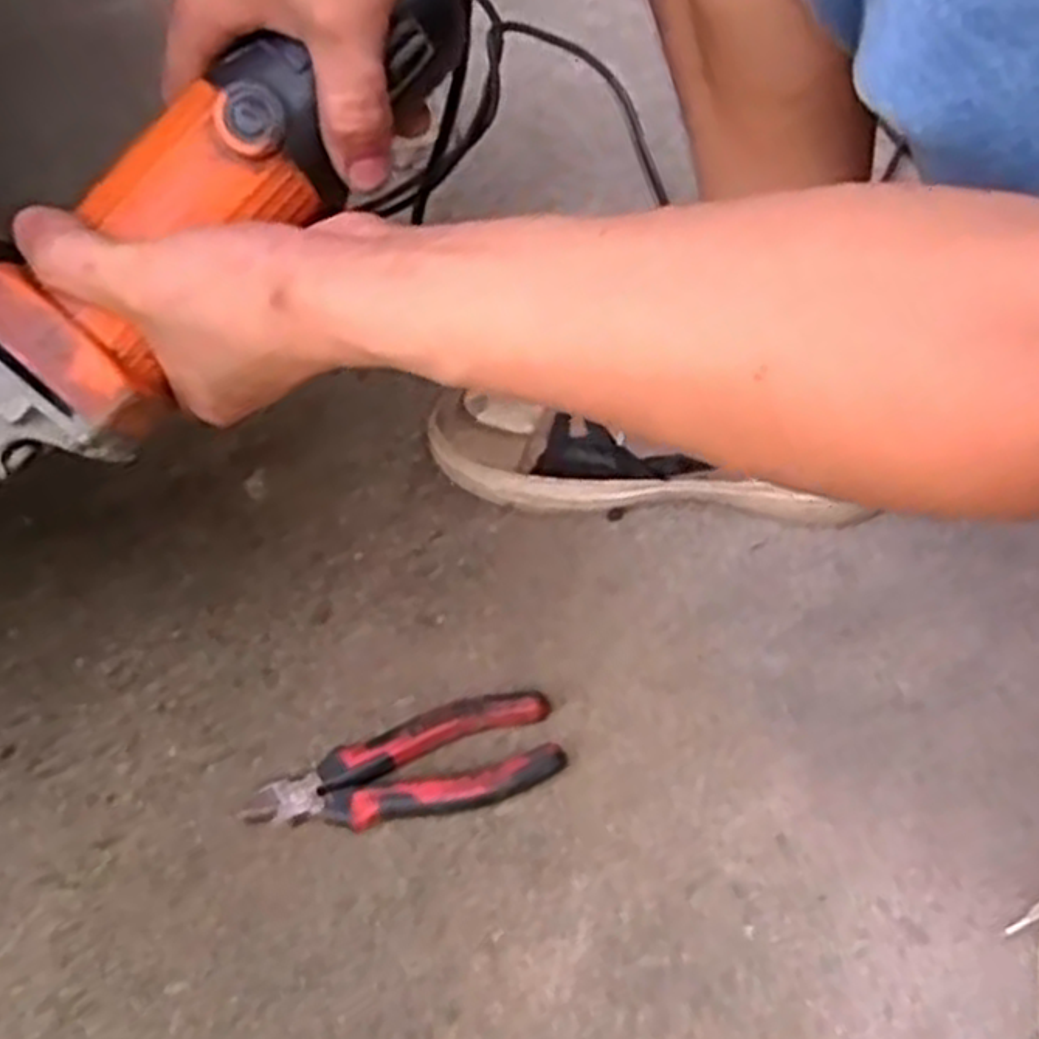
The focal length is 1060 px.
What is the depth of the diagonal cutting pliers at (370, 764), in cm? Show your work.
Opposite edges: (249, 804), (545, 718)
True span across the view ≈ 15.7 cm
Span in pixels = √((545 − 249)² + (804 − 718)²) = 308 px
Distance = focal length × true span ÷ span in pixels = 1060 × 15.7 ÷ 308 = 54.0 cm
